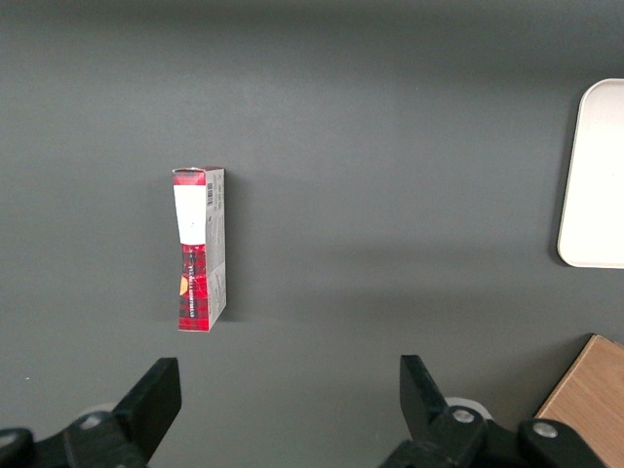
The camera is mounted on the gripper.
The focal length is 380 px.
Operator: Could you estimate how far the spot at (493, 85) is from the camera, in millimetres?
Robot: 508 millimetres
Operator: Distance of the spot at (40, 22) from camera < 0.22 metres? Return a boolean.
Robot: false
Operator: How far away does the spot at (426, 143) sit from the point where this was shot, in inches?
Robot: 20.6 inches
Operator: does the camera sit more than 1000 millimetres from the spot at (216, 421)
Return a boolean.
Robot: false
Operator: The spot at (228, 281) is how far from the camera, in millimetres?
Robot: 562 millimetres
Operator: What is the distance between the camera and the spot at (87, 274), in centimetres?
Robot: 55.2 centimetres
